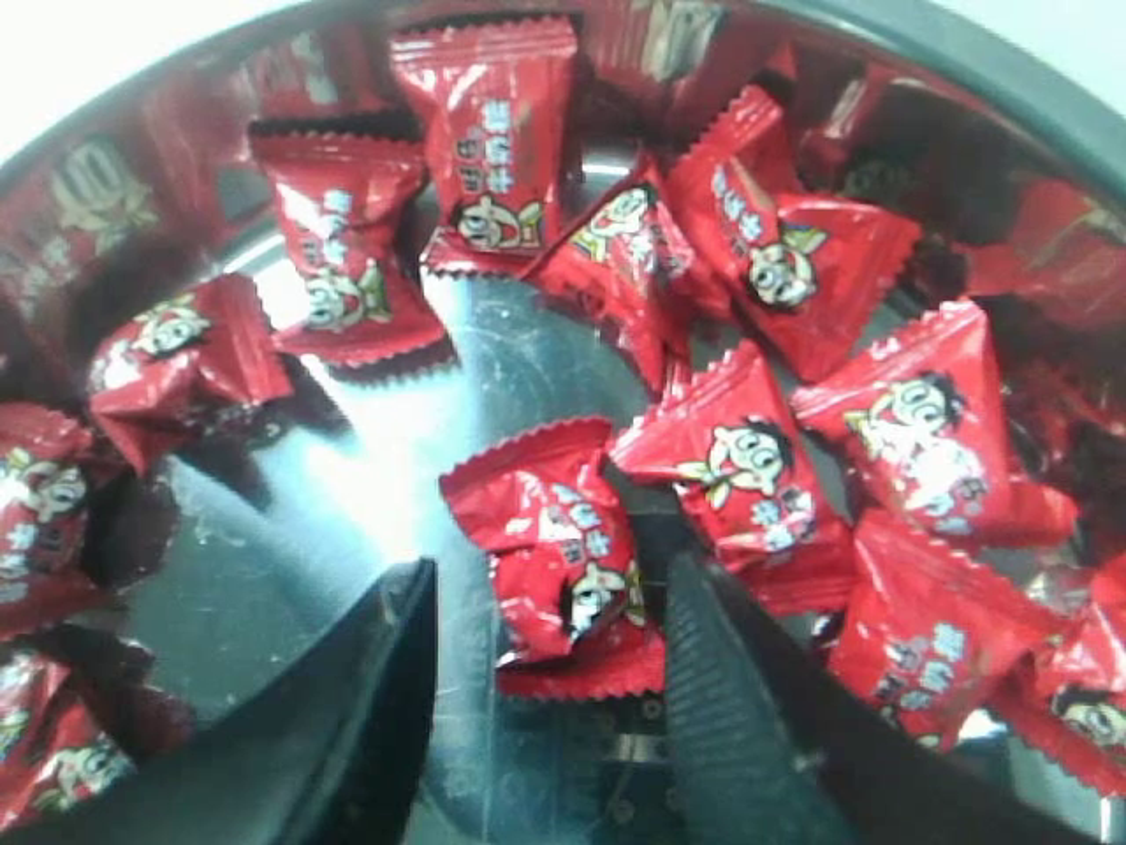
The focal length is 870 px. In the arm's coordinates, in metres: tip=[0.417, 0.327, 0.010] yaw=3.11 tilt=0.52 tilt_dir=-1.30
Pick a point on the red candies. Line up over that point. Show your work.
Red candies: at (560, 569)
Where the gripper would land: (563, 610)
Error right in the image ≈ -0.001 m
Error up in the image ≈ 0.006 m
Image right, in the arm's axes = (cos(yaw), sin(yaw)) = (cos(3.11), sin(3.11)) = (-1.000, 0.032)
Image up, in the arm's axes = (-sin(yaw), cos(yaw)) = (-0.032, -1.000)
Move = error right · image right + error up · image up = -0.001 · (-1.000, 0.032) + 0.006 · (-0.032, -1.000) = (0.001, -0.006) m
Target = tip + move = (0.417, 0.327) + (0.001, -0.006) = (0.418, 0.321) m
Length of the move = √(0.001² + (-0.006)²) = 0.006 m
Lined up before moving (within 0.02 m)? 0.006 < 0.02, so yes
